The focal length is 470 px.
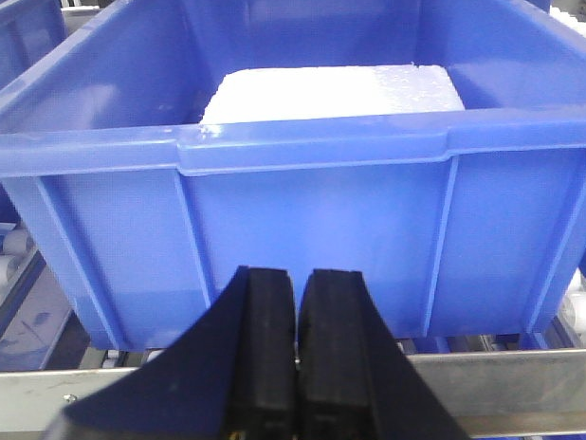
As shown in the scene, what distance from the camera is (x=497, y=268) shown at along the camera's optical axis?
0.288m

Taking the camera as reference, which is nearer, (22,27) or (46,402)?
(46,402)

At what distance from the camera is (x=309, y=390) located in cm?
7.9

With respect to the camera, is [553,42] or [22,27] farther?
[22,27]

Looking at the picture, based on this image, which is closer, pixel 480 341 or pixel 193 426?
pixel 193 426

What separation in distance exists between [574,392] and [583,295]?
0.272 ft

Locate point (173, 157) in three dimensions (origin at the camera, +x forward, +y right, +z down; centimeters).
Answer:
(21.5, -5.5, -2.9)

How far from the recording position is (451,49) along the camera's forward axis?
497 mm

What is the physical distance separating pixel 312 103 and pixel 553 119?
269 mm

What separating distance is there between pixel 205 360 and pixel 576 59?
29.7 cm

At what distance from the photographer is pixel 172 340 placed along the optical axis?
13.11 inches

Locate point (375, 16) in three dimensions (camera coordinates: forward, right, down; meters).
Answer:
(0.617, 0.109, -0.272)

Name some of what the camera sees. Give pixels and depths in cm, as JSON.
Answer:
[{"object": "large blue crate", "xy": [296, 181], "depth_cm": 23.9}]

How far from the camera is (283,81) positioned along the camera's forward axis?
508 mm

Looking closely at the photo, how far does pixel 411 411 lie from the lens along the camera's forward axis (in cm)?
7.3

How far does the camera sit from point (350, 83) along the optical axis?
48.6 cm

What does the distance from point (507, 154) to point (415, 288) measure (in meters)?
0.104

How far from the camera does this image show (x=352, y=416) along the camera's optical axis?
7.8 cm
